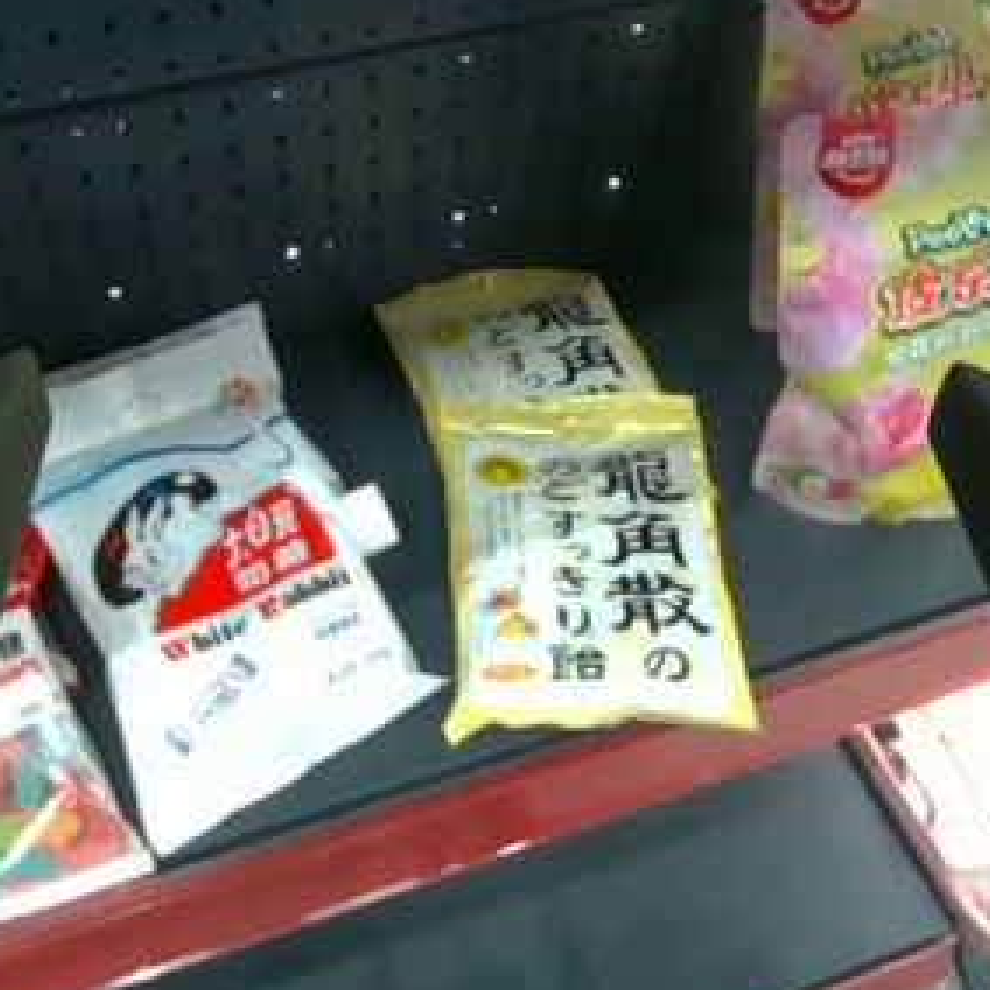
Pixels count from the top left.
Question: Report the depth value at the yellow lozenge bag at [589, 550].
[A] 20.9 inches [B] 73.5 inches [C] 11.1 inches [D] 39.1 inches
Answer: A

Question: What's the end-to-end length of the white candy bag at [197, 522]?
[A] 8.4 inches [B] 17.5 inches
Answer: A

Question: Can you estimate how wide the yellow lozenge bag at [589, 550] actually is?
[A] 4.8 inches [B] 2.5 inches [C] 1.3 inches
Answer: A

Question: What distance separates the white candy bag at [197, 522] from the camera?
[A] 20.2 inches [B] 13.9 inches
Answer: A

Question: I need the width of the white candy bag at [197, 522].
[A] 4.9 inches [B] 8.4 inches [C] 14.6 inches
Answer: A

